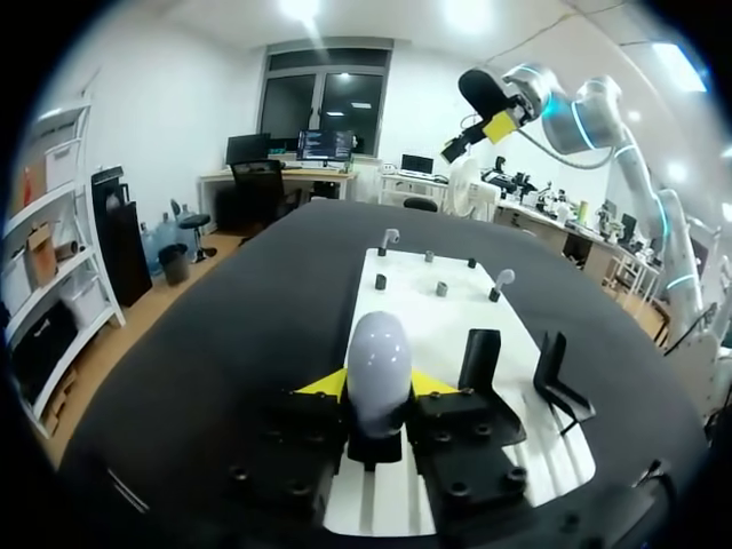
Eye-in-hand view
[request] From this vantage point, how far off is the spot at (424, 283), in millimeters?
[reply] I'd estimate 248 millimetres.
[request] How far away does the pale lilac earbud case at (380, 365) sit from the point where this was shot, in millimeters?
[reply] The pale lilac earbud case at (380, 365) sits about 76 millimetres away.
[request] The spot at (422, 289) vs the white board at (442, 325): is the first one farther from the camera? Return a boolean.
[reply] true
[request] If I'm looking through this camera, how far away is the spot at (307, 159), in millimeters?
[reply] 2210 millimetres.
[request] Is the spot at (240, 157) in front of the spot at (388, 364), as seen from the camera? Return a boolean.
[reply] false
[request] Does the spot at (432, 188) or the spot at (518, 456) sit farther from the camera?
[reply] I think the spot at (432, 188).
